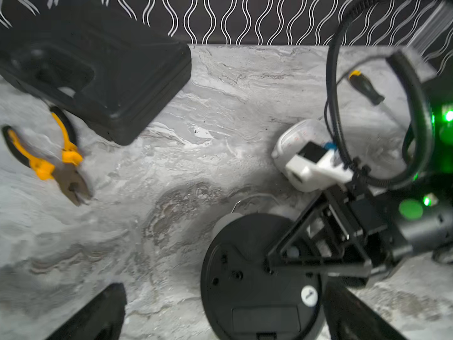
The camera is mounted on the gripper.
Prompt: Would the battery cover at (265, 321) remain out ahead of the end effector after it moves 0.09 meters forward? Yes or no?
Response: no

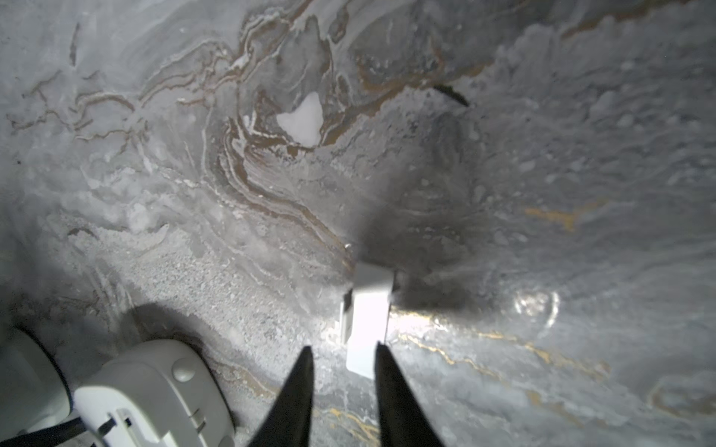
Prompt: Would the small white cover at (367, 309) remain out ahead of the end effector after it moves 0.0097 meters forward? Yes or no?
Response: yes

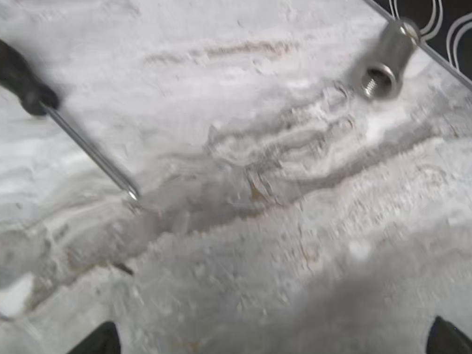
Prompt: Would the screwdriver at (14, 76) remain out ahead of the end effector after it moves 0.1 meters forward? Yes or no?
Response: yes

